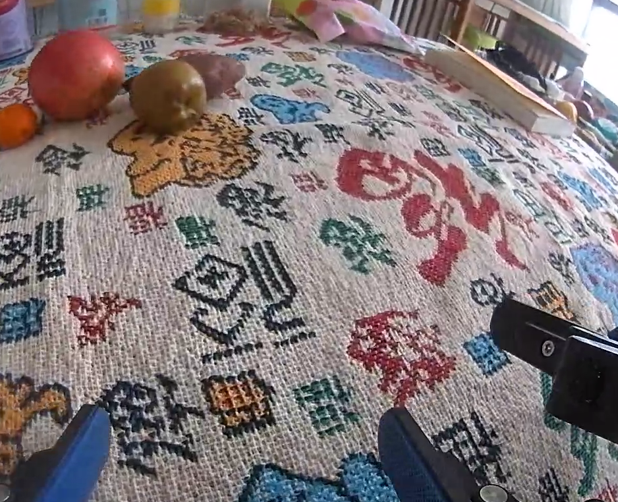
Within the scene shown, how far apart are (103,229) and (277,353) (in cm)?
10.2

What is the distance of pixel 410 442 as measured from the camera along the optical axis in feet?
0.298

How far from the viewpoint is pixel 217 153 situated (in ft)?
0.779

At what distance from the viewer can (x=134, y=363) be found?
0.131m

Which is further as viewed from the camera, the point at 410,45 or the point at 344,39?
the point at 410,45

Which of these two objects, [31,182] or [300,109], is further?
[300,109]

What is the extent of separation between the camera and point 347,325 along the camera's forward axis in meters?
0.166

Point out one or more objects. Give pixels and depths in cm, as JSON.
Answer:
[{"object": "patterned cloth", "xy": [247, 262], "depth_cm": 17.9}, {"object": "small tangerine", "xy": [14, 125], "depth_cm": 20.3}, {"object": "brownish-green pear", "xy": [168, 94], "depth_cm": 22.4}, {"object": "large red pomegranate", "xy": [76, 74], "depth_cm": 21.2}]

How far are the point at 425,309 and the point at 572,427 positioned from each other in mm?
97

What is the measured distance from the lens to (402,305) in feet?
0.595

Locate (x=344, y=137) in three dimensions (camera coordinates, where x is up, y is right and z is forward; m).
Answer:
(0.081, 0.027, 0.282)

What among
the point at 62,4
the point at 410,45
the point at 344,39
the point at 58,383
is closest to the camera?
the point at 58,383

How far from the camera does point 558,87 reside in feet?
2.672

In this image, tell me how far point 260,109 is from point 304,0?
0.979 ft

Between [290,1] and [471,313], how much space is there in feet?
1.612

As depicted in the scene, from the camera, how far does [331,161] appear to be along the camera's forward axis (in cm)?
26.0

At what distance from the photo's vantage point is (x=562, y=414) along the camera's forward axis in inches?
3.12

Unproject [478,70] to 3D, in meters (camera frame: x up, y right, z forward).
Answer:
(0.247, 0.237, 0.483)
